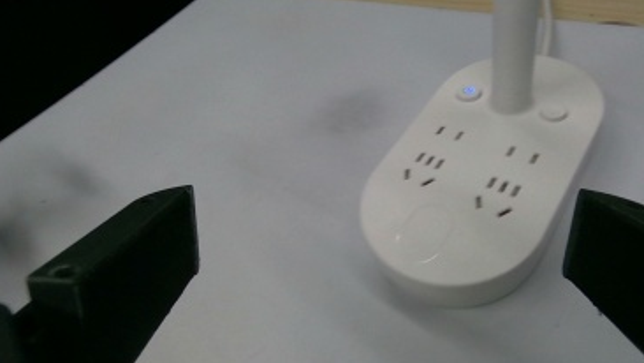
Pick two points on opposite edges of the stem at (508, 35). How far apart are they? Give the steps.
True size ~ 2.0 cm
Opposite edges: (494, 35), (536, 36)
Size in pixels = sqrt((536 - 494)**2 + (36 - 35)**2) = 42 px
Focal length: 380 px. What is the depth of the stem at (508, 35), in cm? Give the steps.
Distance from the camera = focal length * true size / size in pixels = 380 * 2.0 / 42 = 18.1 cm
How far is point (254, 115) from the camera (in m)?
0.35
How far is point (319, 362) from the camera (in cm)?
20.0
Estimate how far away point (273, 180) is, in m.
0.29
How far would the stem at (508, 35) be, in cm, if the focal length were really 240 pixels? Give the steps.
Distance from the camera = focal length * true size / size in pixels = 240 * 2.0 / 42 = 11.4 cm
